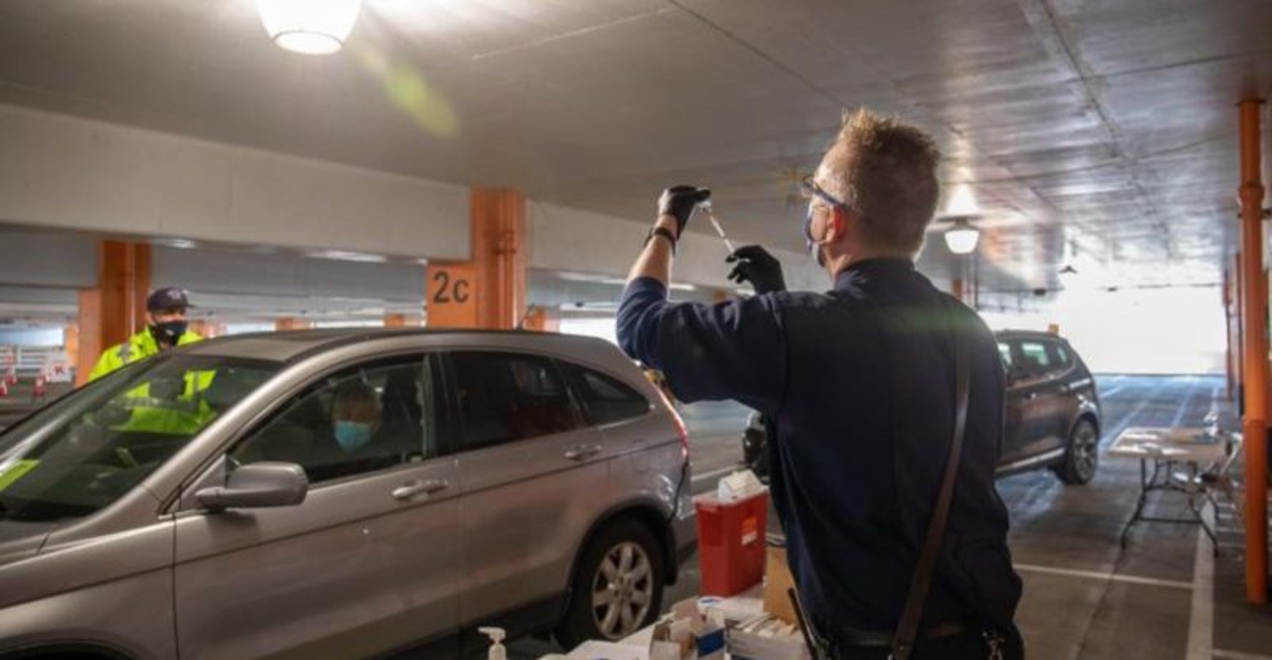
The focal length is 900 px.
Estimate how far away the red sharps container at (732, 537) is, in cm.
319.7
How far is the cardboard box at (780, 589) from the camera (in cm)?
276.6
